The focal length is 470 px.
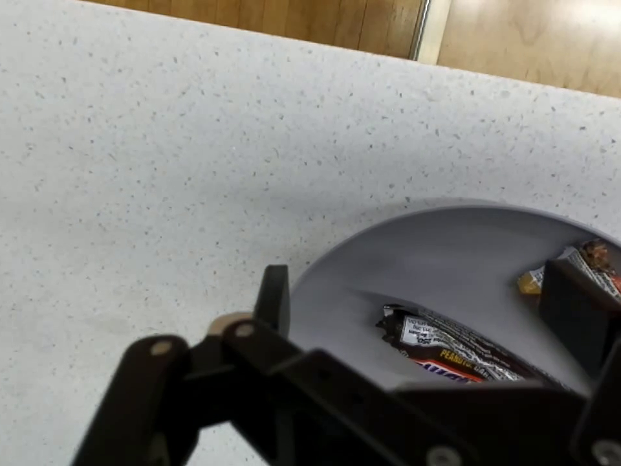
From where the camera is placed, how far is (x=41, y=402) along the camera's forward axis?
0.397 meters

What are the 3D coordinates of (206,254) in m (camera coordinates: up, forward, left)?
(-0.014, 0.315, 0.069)

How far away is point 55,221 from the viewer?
1.107 ft

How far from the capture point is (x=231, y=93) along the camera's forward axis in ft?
0.911

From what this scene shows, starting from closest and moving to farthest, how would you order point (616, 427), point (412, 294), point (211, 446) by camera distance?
1. point (616, 427)
2. point (412, 294)
3. point (211, 446)

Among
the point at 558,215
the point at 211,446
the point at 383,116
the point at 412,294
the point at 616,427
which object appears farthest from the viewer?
the point at 211,446

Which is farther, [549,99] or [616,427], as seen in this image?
[549,99]

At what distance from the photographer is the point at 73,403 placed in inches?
15.26

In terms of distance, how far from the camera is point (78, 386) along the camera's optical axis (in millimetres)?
381

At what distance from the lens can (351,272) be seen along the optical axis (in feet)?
0.939

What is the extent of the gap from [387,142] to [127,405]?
0.683 feet

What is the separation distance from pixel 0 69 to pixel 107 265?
14.3 centimetres

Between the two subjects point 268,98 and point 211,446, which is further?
point 211,446

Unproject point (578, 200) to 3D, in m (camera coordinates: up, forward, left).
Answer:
(0.018, 0.248, -0.144)

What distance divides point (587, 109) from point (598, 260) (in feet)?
0.252

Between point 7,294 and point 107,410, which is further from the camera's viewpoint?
point 7,294

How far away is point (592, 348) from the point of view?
12.8 cm

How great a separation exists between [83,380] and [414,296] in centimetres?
27.0

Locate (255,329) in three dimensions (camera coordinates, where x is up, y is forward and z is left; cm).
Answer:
(-2.3, 11.4, 1.3)

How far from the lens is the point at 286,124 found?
0.275 metres

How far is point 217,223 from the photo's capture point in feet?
1.005

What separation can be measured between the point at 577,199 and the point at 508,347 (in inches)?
3.75

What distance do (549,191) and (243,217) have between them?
179 millimetres
